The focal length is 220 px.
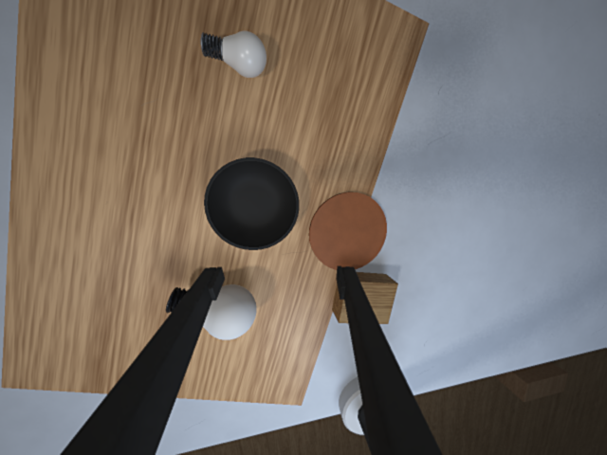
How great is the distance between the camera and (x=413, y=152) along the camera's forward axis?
25.7 centimetres

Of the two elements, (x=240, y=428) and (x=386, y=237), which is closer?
(x=386, y=237)

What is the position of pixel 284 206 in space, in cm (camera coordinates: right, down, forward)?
(-2.1, -2.3, 23.7)

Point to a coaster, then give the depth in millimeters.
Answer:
[347,230], 260 millimeters

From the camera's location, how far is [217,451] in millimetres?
1410

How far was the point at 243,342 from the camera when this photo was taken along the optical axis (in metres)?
0.275

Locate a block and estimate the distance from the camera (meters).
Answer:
(376,293), 0.257 meters

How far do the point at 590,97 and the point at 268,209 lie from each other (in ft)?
1.406

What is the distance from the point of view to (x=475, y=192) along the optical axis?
11.14 inches

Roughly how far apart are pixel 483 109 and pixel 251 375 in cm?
43.4

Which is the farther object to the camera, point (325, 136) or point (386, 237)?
point (386, 237)

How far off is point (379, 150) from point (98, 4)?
0.282m

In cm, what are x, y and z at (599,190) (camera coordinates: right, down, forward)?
(42.4, -5.4, 31.6)

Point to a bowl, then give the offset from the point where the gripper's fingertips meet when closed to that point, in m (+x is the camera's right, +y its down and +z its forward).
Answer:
(251, 204), offset (-0.043, -0.049, 0.117)

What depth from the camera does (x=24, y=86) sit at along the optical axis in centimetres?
18.6

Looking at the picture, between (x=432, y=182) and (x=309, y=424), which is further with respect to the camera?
(x=309, y=424)

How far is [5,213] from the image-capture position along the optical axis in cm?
20.4

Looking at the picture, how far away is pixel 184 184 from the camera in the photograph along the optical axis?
224mm

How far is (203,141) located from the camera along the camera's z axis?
21.8 centimetres

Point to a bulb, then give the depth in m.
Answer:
(224, 311), 0.208 m

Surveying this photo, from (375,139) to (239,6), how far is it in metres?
0.177
